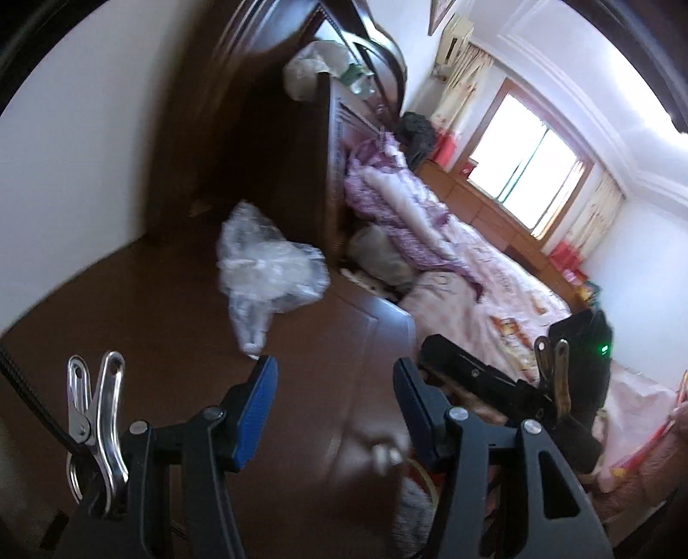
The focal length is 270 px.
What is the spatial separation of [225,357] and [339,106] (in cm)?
39.0

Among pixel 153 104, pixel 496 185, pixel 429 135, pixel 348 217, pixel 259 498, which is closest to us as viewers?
pixel 259 498

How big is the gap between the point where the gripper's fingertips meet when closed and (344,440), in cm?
13.2

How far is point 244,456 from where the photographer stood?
6.8cm

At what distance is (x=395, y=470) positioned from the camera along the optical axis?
20.8 centimetres

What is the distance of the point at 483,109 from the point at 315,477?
3.500m

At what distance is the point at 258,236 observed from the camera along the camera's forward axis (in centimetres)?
34.6

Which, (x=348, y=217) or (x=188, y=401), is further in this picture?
(x=348, y=217)

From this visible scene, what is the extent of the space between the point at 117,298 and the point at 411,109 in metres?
3.148

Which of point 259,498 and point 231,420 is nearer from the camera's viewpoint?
point 231,420

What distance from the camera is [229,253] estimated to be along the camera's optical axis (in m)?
0.278

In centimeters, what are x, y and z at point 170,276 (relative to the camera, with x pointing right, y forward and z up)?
(-18.6, 26.3, 1.9)

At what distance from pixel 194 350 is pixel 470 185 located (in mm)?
3224

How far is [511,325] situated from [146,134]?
90.5cm

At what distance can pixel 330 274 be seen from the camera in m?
0.413

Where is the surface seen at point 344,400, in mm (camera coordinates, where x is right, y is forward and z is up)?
(12, 251, -108)

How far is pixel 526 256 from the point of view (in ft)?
8.089

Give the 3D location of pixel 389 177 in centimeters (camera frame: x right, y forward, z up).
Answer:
(13.8, 58.0, 27.7)

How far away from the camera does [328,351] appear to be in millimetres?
291

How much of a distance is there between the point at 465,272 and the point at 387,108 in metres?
1.070

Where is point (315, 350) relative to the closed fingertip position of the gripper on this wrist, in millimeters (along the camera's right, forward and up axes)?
(-18, 153, -28)

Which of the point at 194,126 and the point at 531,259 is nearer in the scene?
the point at 194,126

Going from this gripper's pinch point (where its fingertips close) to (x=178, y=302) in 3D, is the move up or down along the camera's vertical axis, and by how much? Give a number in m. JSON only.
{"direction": "up", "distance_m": 0.025}

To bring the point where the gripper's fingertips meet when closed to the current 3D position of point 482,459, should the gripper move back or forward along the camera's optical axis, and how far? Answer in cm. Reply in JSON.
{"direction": "back", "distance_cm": 7.7}

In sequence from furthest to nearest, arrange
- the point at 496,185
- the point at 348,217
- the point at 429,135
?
the point at 496,185 > the point at 429,135 > the point at 348,217

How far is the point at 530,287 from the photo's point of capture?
3.973 feet

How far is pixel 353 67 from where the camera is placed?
0.383 metres
